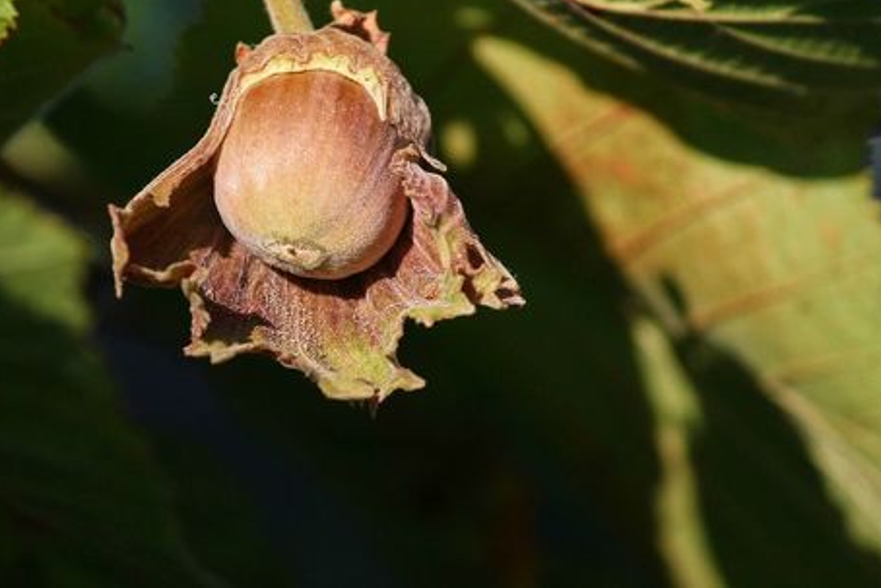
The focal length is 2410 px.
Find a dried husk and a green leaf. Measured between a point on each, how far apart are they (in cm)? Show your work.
Dried husk: at (295, 303), depth ~ 22.1 cm
Green leaf: at (6, 74), depth ~ 24.5 cm
Offset in the image plane ~ 3.7 cm
Depth offset = 24.5 - 22.1 = 2.4 cm
Total distance = sqrt(offset in the image plane**2 + depth offset**2) = sqrt(3.7**2 + 2.4**2) = 4.4 cm
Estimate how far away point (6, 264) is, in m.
0.299
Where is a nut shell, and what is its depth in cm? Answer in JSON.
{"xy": [311, 175], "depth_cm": 20.8}
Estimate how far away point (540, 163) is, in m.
0.306
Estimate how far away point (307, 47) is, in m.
0.214
